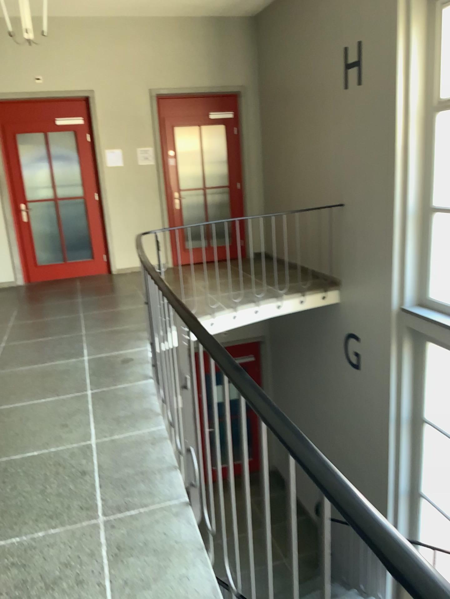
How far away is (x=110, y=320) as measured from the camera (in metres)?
4.93

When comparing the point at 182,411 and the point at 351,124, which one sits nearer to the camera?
the point at 182,411

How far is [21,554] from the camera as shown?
76.9 inches

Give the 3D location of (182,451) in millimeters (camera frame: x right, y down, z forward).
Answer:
(-193, 691, 2258)

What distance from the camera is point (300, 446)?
36.2 inches

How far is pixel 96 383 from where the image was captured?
11.5ft

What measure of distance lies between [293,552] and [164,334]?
1.32m

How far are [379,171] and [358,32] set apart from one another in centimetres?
130

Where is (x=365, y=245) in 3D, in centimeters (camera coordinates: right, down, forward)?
(137, -51, 495)

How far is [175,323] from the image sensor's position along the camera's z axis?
2.05m

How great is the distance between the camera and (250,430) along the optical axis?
47.9 inches

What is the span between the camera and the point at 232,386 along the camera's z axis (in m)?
1.32

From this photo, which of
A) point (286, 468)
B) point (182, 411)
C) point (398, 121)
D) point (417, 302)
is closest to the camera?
point (286, 468)

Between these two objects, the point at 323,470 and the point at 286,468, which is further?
the point at 286,468

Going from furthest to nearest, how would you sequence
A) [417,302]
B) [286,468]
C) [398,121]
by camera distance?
[417,302] > [398,121] > [286,468]

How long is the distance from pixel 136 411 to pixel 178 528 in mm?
1094

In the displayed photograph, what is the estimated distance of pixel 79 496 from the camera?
2.29 meters

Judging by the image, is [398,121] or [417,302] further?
[417,302]

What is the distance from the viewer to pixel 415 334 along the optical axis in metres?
4.62

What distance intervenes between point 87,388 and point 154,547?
5.45 feet

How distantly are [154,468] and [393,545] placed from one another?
1953 millimetres

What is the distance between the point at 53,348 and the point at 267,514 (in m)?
3.46

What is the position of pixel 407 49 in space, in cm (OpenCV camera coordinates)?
(152, -209, 422)
